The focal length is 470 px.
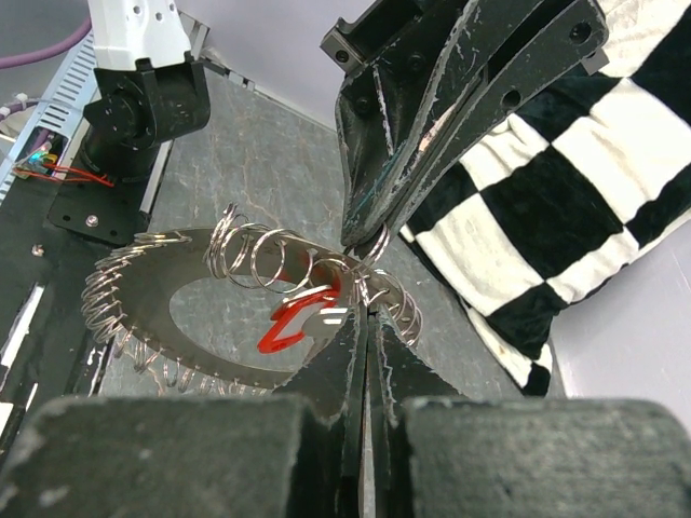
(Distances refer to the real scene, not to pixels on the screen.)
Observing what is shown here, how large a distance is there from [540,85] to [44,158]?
460 mm

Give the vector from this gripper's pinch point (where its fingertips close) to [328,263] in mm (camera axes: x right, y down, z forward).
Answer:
(-13, -16, 19)

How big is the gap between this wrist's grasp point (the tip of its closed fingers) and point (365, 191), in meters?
0.05

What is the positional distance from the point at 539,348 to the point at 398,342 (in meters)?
0.72

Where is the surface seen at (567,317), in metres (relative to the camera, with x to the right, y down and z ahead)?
(0.421, 0.111, 0.858)

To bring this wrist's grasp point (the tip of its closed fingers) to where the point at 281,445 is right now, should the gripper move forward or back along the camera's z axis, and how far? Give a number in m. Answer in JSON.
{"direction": "back", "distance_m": 0.117}

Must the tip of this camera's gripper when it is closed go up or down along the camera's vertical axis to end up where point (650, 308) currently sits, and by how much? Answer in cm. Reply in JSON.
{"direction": "down", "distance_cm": 6.4}

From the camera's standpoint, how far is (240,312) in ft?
1.65

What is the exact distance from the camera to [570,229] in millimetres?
624

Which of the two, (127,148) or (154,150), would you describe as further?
(154,150)

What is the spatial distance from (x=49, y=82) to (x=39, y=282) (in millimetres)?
235

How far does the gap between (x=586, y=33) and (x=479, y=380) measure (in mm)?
580

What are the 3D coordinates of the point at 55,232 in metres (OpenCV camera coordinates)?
(-0.261, -0.024, 0.435)

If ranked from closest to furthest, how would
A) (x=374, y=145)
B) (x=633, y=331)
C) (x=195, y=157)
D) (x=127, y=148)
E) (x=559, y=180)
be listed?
(x=374, y=145)
(x=127, y=148)
(x=195, y=157)
(x=559, y=180)
(x=633, y=331)

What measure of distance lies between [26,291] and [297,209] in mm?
318

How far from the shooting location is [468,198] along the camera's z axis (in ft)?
2.21

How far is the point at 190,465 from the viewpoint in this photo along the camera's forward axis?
0.03m

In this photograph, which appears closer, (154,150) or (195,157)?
(154,150)

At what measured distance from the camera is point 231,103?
65.6cm

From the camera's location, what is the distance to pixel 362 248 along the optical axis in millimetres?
167

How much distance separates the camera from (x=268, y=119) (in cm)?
68.3

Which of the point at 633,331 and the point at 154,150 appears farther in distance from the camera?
the point at 633,331

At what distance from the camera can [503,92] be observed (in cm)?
17.2

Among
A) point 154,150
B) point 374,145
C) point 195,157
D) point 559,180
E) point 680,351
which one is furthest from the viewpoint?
point 680,351

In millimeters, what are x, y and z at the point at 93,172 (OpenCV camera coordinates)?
(-247, -86, 472)

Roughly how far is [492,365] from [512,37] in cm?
61.4

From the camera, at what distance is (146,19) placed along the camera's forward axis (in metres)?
0.38
